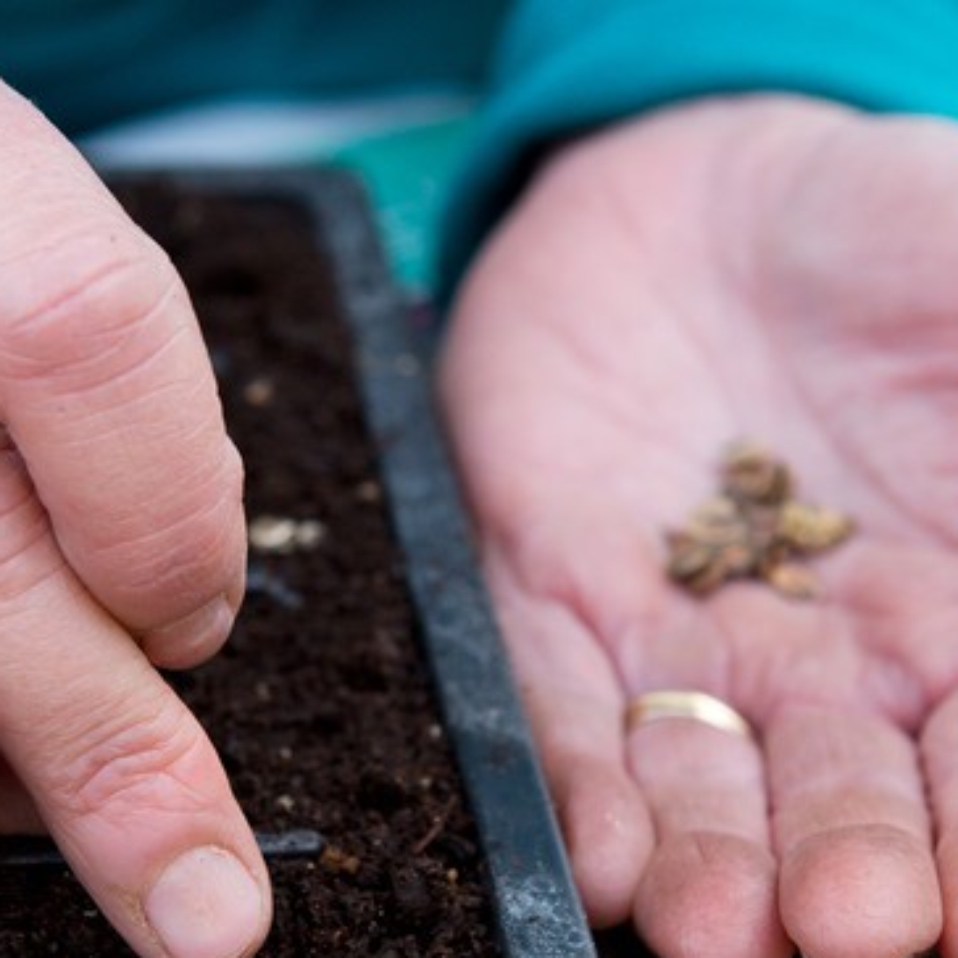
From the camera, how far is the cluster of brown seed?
483 millimeters
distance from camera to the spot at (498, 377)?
531 millimeters
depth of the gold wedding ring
445 millimeters
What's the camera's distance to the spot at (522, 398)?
522 millimeters
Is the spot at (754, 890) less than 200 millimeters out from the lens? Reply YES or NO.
NO
